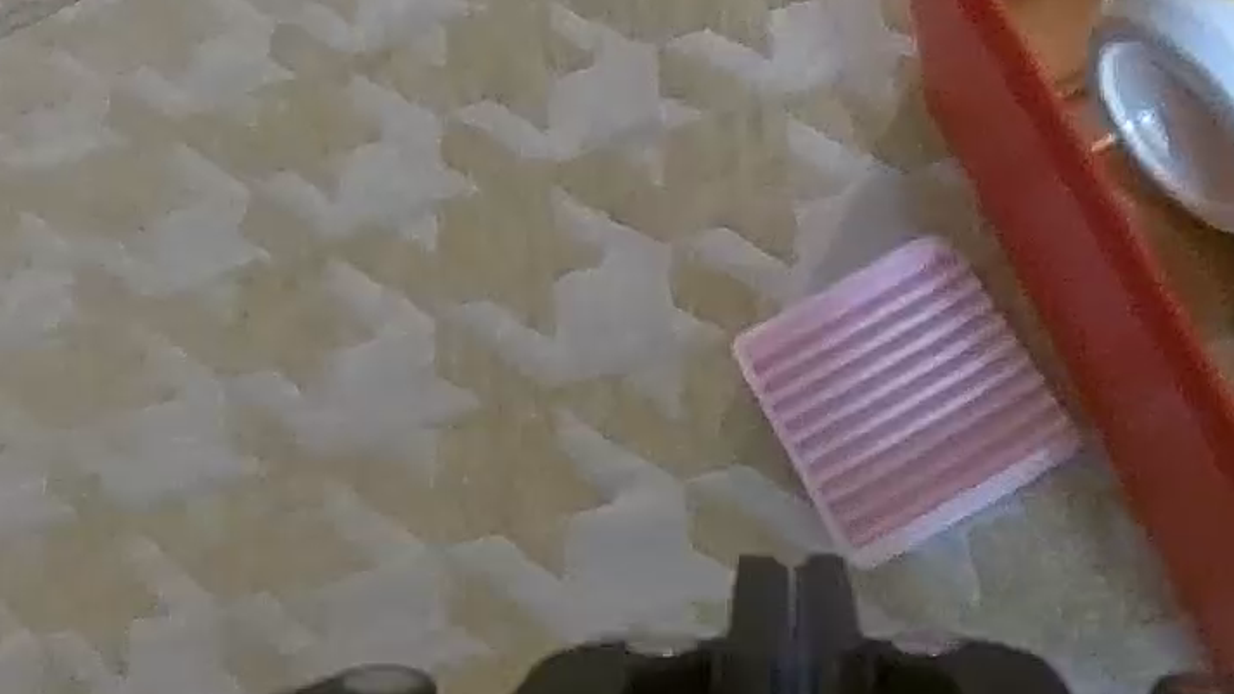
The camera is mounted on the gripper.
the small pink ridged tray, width 42 mm
